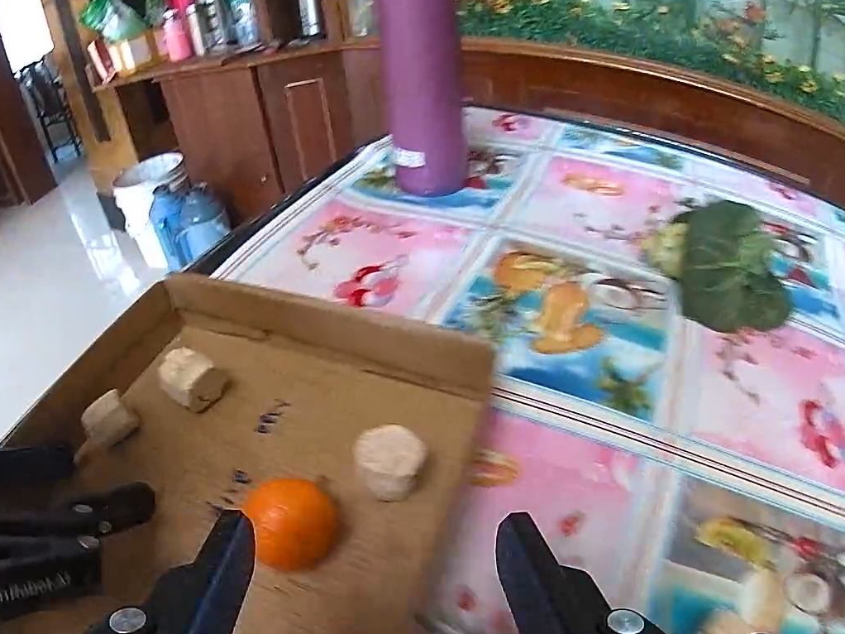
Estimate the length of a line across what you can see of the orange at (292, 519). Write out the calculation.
True size ≈ 3.6 cm
Edges: (280, 479), (307, 568)
Size in the image = √((307 − 280)² + (568 − 479)²) = 93 px
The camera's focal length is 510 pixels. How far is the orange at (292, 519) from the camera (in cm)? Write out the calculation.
Depth = focal length × true size ÷ size in the image = 510 × 3.6 ÷ 93 = 19.7 cm
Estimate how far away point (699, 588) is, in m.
0.16
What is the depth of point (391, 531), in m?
0.20
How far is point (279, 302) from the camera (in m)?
0.26
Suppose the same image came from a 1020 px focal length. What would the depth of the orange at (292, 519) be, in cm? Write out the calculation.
Depth = focal length × true size ÷ size in the image = 1020 × 3.6 ÷ 93 = 39.5 cm
